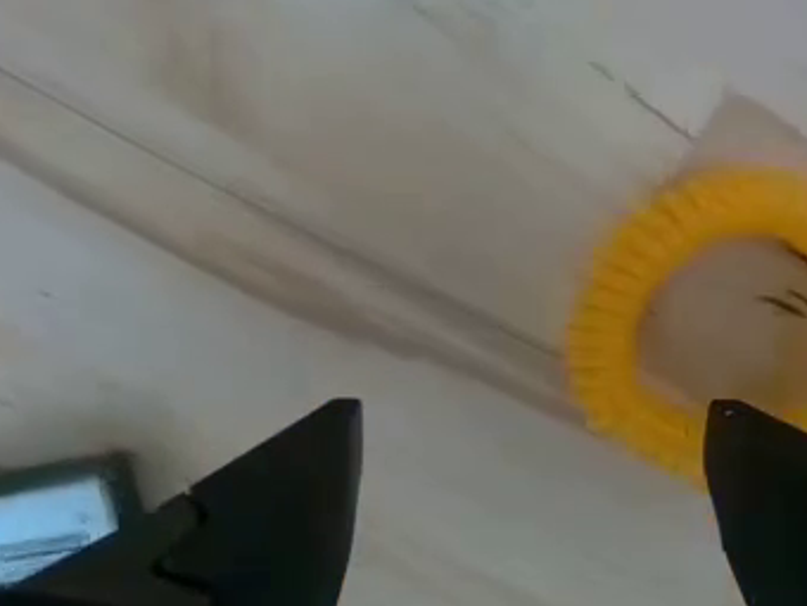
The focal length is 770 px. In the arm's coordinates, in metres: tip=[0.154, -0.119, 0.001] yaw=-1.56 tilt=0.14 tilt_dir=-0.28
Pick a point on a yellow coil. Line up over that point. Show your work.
Yellow coil: at (736, 203)
Where the gripper would land: (520, 386)
Gap right in the picture ≈ 0.032 m
Gap up in the picture ≈ 0.031 m
Picture right, in the arm's axes = (cos(yaw), sin(yaw)) = (cos(-1.56), sin(-1.56)) = (0.011, -1.000)
Picture up, in the arm's axes = (-sin(yaw), cos(yaw)) = (1.000, 0.011)
Move = gap right × picture right + gap up × picture up = 0.032 × (0.011, -1.000) + 0.031 × (1.000, 0.011) = (0.031, -0.032) m
Goal = tip + move = (0.154, -0.119) + (0.031, -0.032) = (0.185, -0.151) m
Distance to move = √(0.031² + (-0.032)²) = 0.045 m
Lined up to begin with (within 0.02 m)? 0.045 ≥ 0.02, so no
